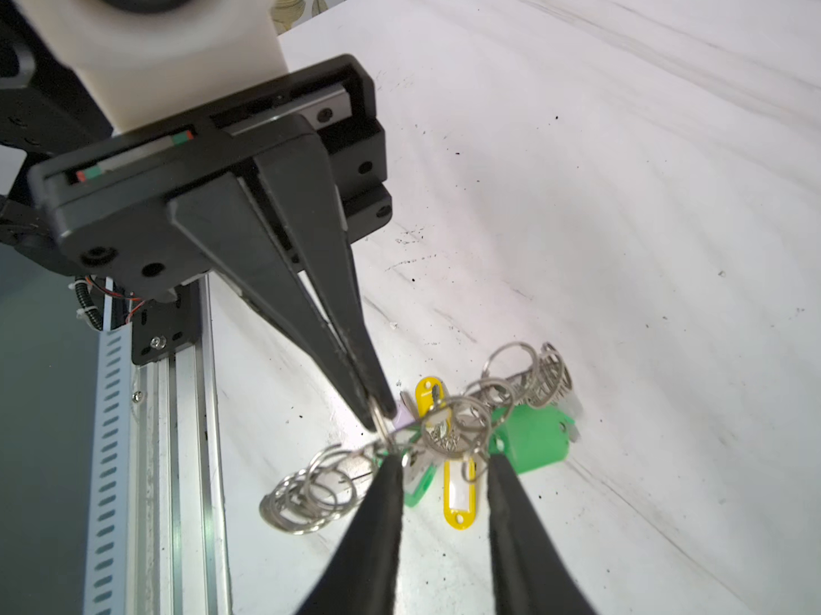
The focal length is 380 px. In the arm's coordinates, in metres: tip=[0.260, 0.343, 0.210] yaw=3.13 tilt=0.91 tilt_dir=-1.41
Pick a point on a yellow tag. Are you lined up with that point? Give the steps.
Yellow tag: at (461, 496)
Spot straight below the gripper: (497, 457)
Gap right in the picture: about -0.027 m
Gap up in the picture: about -0.023 m
Picture right, in the arm's axes = (cos(yaw), sin(yaw)) = (cos(3.13), sin(3.13)) = (-1.000, 0.012)
Picture up, in the arm's axes = (-sin(yaw), cos(yaw)) = (-0.012, -1.000)
Move = gap right * picture right + gap up * picture up = -0.027 * (-1.000, 0.012) + (-0.023) * (-0.012, -1.000) = (0.027, 0.023) m
Goal = tip + move = (0.260, 0.343) + (0.027, 0.023) = (0.287, 0.366) m
Distance to move = sqrt(0.027^2 + 0.023^2) = 0.035 m
Lined up (within 0.02 m)? 0.035 >= 0.02, so no
